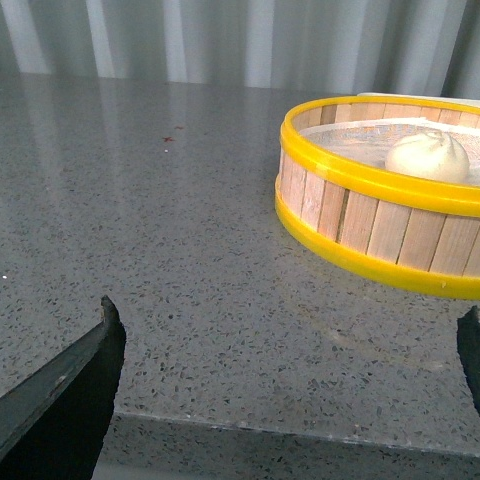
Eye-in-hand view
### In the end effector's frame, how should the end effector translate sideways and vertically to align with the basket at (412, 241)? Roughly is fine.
right 8 centimetres; down 4 centimetres

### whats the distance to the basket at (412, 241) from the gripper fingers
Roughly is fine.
14 centimetres

